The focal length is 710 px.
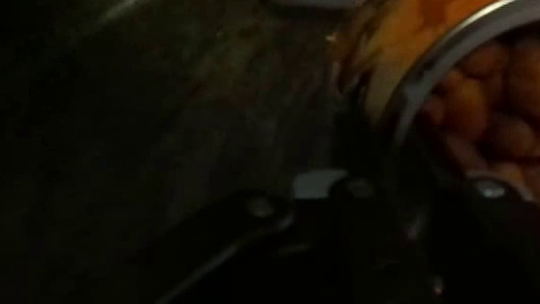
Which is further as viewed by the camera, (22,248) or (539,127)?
(22,248)

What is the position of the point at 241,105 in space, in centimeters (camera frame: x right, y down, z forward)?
(-1.2, -2.0, 30.3)

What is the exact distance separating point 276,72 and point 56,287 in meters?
0.134

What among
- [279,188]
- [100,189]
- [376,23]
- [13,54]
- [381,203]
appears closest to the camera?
[381,203]

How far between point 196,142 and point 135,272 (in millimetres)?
201

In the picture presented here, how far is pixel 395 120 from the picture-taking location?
157 millimetres

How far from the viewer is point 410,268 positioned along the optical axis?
3.93 inches

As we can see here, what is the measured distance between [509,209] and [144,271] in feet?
0.206

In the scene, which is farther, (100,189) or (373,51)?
(100,189)

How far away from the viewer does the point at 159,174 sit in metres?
0.305

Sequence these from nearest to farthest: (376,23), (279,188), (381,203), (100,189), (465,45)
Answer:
(381,203) < (465,45) < (376,23) < (100,189) < (279,188)

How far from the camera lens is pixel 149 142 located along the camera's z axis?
295mm

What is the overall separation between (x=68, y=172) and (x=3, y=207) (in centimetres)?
2.9

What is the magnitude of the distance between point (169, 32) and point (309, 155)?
0.307ft

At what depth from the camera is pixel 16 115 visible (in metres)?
0.269

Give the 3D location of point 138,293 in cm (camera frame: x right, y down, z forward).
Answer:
(-1.8, 1.9, 9.9)

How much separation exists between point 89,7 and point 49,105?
0.041 m

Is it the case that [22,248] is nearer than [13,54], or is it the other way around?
[13,54]

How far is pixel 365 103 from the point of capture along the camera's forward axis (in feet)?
0.543

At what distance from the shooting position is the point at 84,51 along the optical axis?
10.49 inches

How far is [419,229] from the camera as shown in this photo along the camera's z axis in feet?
0.480

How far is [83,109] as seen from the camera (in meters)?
0.277

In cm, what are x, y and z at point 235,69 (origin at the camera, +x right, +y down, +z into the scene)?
(-1.4, -3.5, 29.4)
